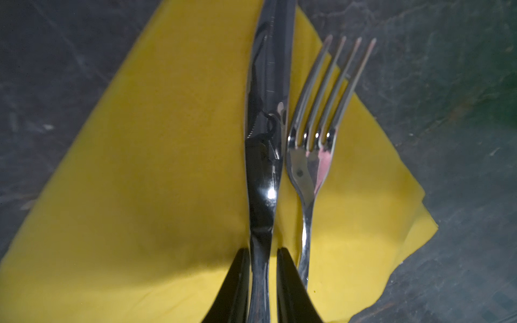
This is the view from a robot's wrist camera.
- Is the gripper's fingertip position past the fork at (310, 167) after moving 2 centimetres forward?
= Yes.
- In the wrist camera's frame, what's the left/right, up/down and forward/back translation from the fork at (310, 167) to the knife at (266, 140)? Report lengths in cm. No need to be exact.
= left by 2, up by 1, back by 1
